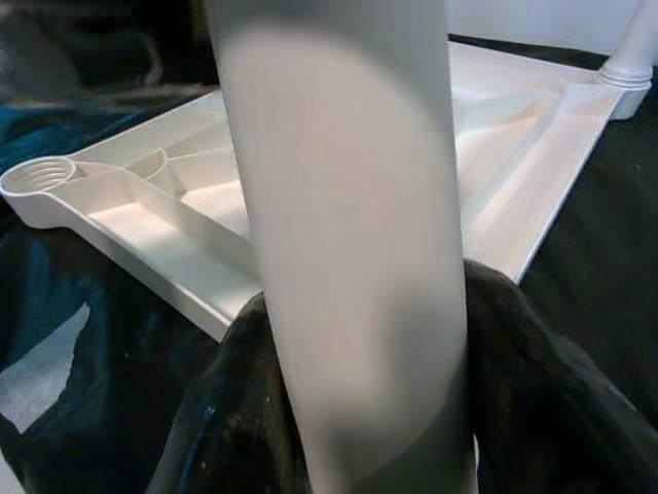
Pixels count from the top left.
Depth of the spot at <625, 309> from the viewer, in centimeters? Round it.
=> 27
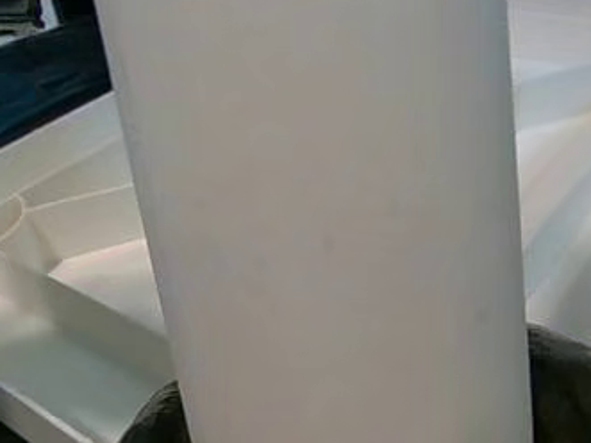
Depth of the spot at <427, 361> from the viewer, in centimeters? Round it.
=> 6
